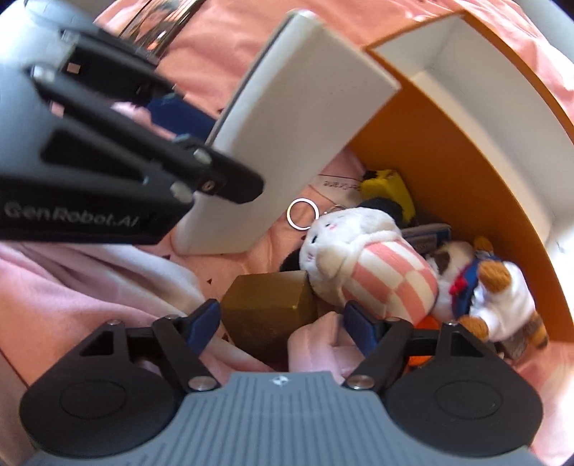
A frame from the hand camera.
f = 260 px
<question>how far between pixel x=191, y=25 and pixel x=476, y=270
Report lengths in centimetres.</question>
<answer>29.0</answer>
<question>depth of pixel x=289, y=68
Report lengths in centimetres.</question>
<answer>8.9</answer>
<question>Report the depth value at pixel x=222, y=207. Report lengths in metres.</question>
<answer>0.144</answer>
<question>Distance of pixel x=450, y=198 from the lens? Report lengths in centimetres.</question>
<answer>16.9</answer>
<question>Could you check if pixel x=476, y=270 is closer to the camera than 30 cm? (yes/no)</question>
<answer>yes</answer>
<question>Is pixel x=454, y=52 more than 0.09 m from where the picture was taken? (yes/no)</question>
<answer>yes</answer>
